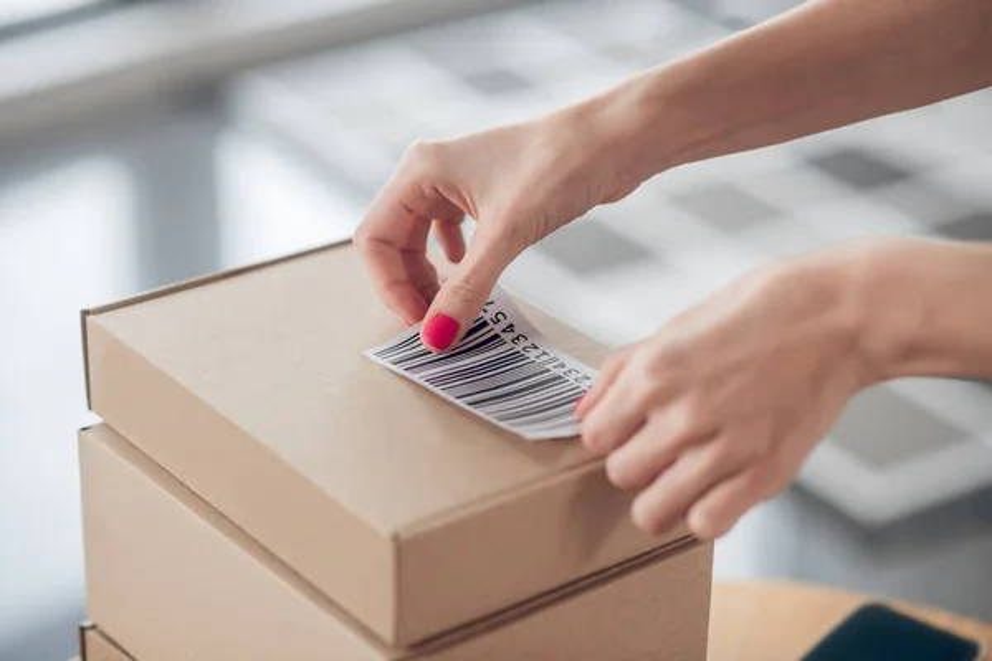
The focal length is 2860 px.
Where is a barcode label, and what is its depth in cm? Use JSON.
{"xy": [498, 372], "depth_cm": 109.0}
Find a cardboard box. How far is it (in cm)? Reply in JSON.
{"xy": [352, 448], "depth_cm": 101.9}
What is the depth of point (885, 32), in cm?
117.3
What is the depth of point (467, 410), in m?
1.052
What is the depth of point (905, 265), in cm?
98.1
